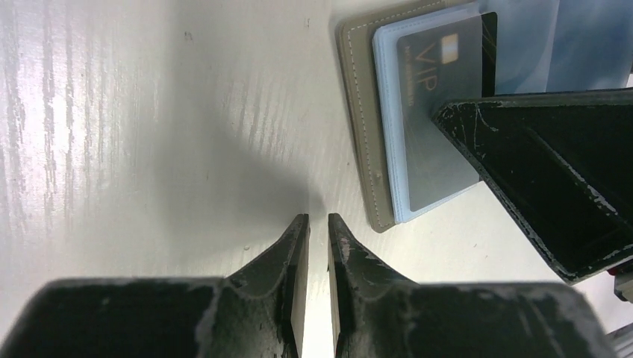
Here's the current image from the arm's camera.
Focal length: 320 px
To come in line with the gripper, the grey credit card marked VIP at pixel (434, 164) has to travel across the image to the left.
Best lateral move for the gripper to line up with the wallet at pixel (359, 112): right.
